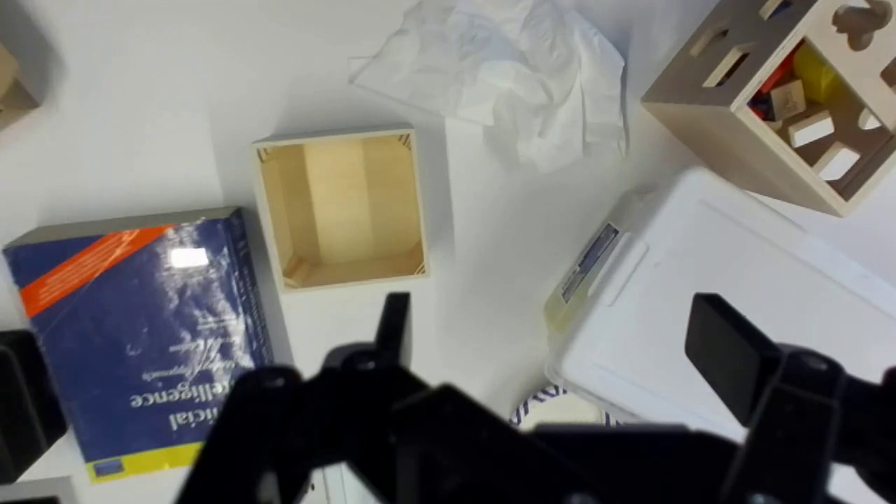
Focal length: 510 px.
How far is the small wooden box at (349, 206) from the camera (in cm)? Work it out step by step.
Physical span ≈ 14.5 cm
Opposite edges: (260, 216), (418, 200)
Span in the image = √((418 - 260)² + (216 - 200)²) = 159 px
Distance from the camera = focal length · physical span / span in the image = 510 · 14.5 / 159 = 46.5 cm
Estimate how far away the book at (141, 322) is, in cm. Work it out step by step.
Physical span ≈ 24.4 cm
Opposite edges: (119, 218), (172, 466)
Span in the image = √((172 - 119)² + (466 - 218)²) = 254 px
Distance from the camera = focal length · physical span / span in the image = 510 · 24.4 / 254 = 49.0 cm
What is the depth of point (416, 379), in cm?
11.0
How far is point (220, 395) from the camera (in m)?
0.488
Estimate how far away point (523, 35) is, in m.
0.448
